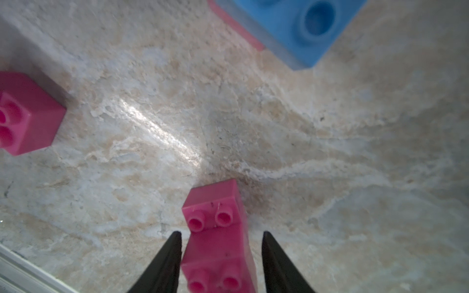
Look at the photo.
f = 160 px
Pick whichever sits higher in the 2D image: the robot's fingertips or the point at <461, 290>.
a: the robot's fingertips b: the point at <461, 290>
a: the robot's fingertips
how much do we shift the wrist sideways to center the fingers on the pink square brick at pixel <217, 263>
Left: 0.4 cm.
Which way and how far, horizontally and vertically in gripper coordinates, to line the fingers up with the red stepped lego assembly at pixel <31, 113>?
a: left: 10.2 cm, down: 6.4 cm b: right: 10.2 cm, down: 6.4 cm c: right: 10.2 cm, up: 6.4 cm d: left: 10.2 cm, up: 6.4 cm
d: left: 10.2 cm, up: 6.4 cm
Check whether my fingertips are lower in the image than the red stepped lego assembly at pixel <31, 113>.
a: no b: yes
b: yes
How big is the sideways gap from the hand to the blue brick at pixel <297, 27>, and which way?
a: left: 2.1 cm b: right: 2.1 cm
b: right: 2.1 cm
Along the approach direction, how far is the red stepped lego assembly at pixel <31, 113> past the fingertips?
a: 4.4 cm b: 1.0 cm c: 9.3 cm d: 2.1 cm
d: 2.1 cm
